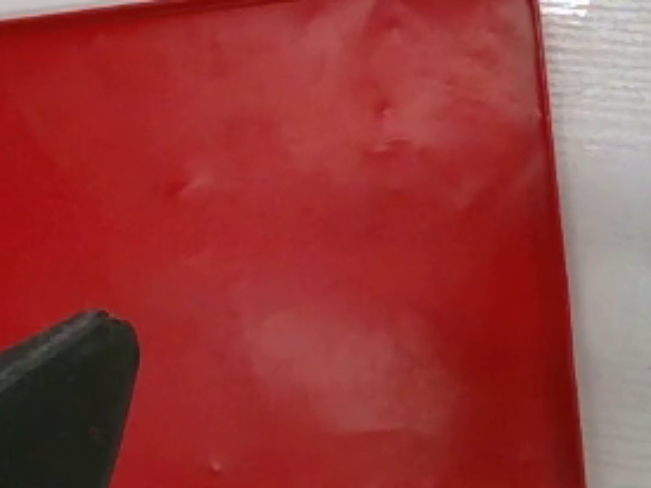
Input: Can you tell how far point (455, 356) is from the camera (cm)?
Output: 28.8 cm.
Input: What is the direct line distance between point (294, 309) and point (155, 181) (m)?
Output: 0.055 m.
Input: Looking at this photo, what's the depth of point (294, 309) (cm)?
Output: 29.8 cm.
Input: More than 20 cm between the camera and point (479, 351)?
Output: Yep.
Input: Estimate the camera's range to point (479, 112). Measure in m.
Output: 0.279 m.
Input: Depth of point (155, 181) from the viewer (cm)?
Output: 30.3 cm.
